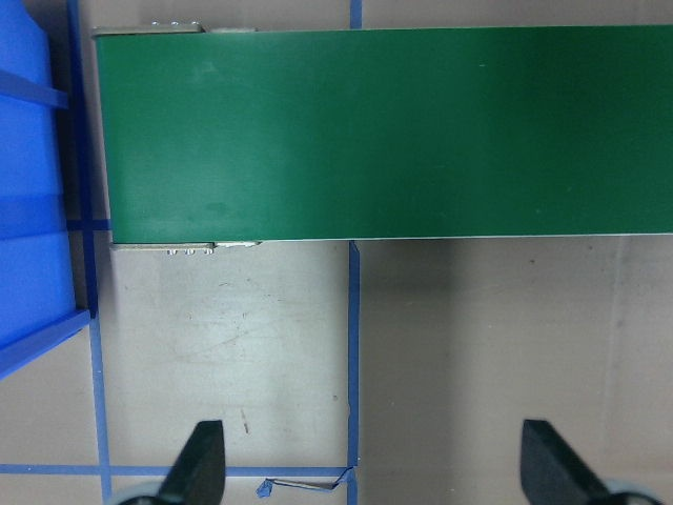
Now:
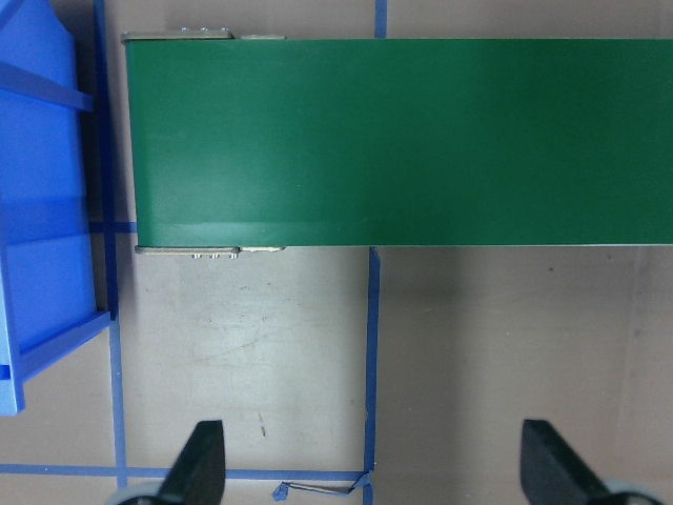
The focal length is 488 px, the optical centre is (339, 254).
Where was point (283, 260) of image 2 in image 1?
[262, 255]
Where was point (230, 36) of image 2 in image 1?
[201, 29]
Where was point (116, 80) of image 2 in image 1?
[91, 76]
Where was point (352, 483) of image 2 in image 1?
[336, 479]
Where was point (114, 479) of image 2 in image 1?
[97, 477]
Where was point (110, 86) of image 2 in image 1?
[86, 83]
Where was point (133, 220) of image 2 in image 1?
[108, 217]
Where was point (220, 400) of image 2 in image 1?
[202, 397]
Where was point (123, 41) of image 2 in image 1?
[93, 36]
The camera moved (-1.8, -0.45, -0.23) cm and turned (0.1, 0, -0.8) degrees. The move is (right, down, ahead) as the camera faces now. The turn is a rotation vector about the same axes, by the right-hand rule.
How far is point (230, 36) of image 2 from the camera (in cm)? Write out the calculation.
In image 1: (201, 29)
Lens distortion: small
With the camera's turn undone = (201, 29) rotated by (-0.1, 0, 0.8) degrees = (204, 28)
Parallax in x = 204 - 230 = -26 px
Pixels from centre = 204 - 339 = -135 px
Depth = (focal length · move right - pixels from centre · move ahead) / parallax = (488 · (-1.8) - (-135) · (-0.23)) / (-26) = (-878.4 - 31.05) / (-26) = -909.45 / (-26) = 35.0 cm
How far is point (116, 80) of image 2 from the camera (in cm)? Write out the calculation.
In image 1: (91, 76)
Lens distortion: small
With the camera's turn undone = (91, 76) rotated by (-0.1, 0, 0.8) degrees = (94, 74)
Parallax in x = 94 - 116 = -22 px
Pixels from centre = 94 - 339 = -245 px
Depth = (focal length · move right - pixels from centre · move ahead) / parallax = (488 · (-1.8) - (-245) · (-0.23)) / (-22) = (-878.4 - 56.35) / (-22) = -934.75 / (-22) = 42.5 cm
